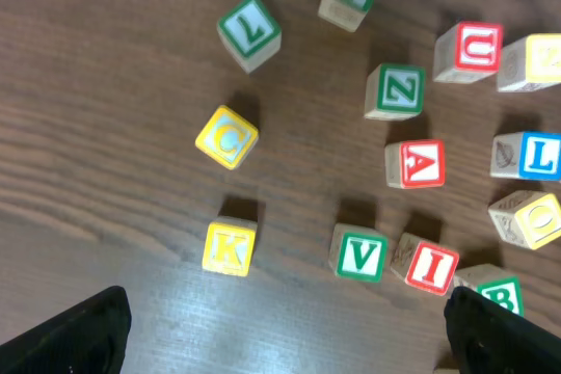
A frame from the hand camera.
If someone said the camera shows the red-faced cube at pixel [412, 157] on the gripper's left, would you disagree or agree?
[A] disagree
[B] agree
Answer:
A
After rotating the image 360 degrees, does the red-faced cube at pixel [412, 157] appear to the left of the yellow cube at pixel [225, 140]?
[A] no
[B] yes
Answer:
A
